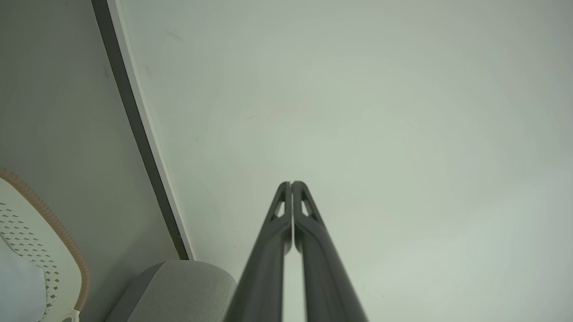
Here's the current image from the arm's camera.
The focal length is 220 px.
Operator: How far back from the lens is pixel 53,106?
Robot: about 17.0 inches
Operator: How far is pixel 400,49 from me, looking through this camera?
Robot: about 20.7 inches
Operator: is the camera less than 90 inches away from pixel 224,262
Robot: yes
Operator: How far is pixel 408,48 from where the picture was taken?
Robot: about 20.6 inches
